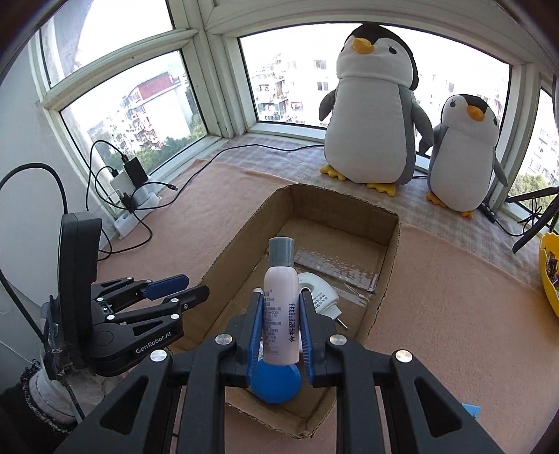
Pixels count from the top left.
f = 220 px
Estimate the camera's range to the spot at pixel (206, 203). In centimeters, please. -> 40.3 centimeters.
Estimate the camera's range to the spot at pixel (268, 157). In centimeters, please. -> 47.7 centimeters.
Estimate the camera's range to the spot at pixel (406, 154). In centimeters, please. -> 29.3 centimeters.
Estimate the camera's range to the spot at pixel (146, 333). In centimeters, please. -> 11.8 centimeters.
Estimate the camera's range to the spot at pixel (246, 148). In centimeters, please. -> 52.7 centimeters.
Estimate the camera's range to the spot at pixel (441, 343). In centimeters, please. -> 18.3 centimeters.
